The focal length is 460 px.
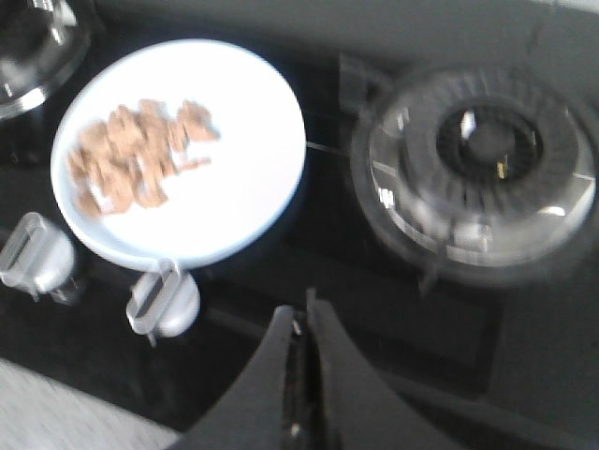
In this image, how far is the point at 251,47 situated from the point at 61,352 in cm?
27.8

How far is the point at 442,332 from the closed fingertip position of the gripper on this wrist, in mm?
206

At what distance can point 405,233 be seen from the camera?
12.35 inches

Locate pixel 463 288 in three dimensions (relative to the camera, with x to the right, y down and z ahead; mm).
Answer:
(111, 49, 307)

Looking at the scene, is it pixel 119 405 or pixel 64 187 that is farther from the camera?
pixel 64 187

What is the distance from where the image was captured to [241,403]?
0.073m

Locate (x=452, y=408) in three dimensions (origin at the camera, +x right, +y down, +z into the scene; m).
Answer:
(0.093, 0.116, 0.279)

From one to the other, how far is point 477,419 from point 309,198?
0.177 m

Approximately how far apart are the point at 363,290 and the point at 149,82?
0.772 feet

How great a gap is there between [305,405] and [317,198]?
24.4 cm

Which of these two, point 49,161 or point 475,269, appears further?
point 49,161

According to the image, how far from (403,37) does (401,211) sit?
0.164 metres

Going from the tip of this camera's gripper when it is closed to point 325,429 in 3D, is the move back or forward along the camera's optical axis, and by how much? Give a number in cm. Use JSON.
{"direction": "back", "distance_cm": 4.8}

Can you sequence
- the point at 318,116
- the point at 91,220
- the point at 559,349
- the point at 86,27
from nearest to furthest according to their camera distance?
the point at 559,349
the point at 91,220
the point at 318,116
the point at 86,27

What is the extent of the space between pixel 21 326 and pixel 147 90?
0.648ft

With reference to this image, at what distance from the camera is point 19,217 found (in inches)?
13.90

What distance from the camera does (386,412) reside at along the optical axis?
6.9 cm

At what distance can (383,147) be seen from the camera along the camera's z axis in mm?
341

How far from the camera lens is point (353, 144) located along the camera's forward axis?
339 millimetres

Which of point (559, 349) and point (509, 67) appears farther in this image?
point (509, 67)

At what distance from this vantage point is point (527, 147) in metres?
0.312

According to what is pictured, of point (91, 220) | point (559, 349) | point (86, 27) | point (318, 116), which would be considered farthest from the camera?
point (86, 27)

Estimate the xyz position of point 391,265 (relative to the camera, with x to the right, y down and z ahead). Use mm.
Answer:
(65, 35, 315)

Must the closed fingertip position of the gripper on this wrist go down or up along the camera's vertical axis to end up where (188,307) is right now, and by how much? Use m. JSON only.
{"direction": "down", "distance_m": 0.028}

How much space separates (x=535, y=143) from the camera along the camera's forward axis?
12.26 inches

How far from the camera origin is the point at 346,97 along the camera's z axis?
1.100 feet

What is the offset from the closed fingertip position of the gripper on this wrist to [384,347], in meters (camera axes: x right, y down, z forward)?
(0.053, 0.053, 0.179)
